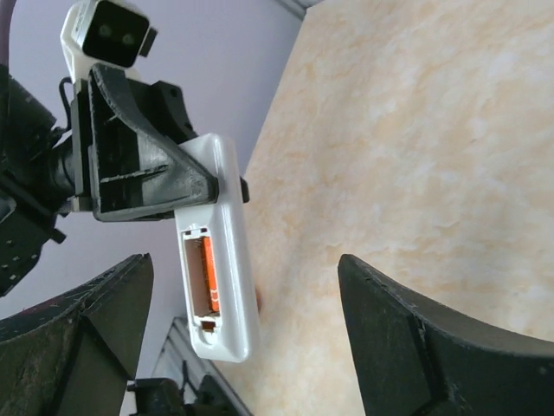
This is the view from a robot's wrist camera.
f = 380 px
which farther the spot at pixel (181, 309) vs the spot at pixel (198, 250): The spot at pixel (181, 309)
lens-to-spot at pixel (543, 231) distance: 30.8 cm
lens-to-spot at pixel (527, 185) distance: 32.9 cm
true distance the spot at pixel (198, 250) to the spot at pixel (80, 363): 13.7 cm
